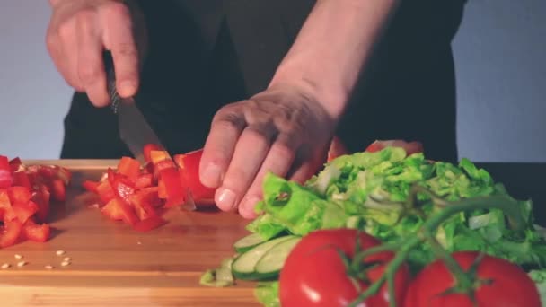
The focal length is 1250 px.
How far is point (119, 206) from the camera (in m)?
1.456
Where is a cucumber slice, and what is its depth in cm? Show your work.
Location: (252, 258)
Opposite edges: (233, 275), (292, 235)
Size in pixels = √((292 - 233)² + (275 - 235)²) = 71 px
Actual size ≈ 7.2 cm
Depth = focal length · actual size / size in pixels = 1250 · 7.2 / 71 = 126.8 cm
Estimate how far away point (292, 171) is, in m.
1.461
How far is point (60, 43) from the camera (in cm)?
159.9
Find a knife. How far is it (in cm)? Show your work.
Location: (128, 117)
Opposite edges: (104, 53), (145, 162)
Size in pixels = √((145 - 104)² + (162 - 53)²) = 116 px
Actual size ≈ 14.6 cm
Depth = focal length · actual size / size in pixels = 1250 · 14.6 / 116 = 157.3 cm
